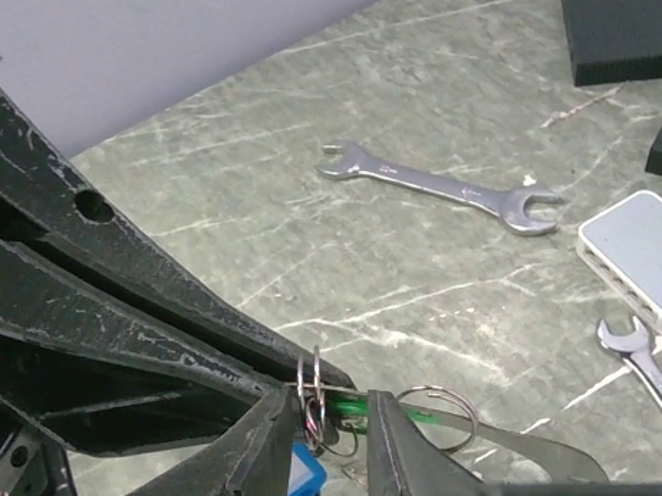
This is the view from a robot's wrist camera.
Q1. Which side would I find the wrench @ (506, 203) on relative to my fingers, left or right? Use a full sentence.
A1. The wrench @ (506, 203) lies to the gripper's right.

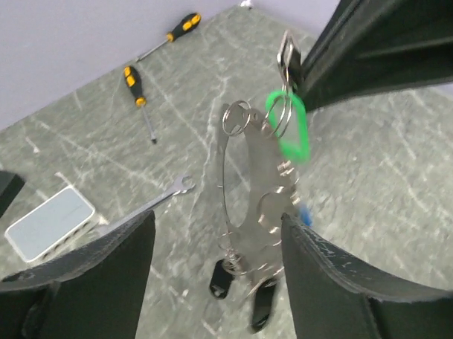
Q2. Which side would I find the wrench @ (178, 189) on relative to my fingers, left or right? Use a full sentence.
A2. The wrench @ (178, 189) lies to the gripper's left.

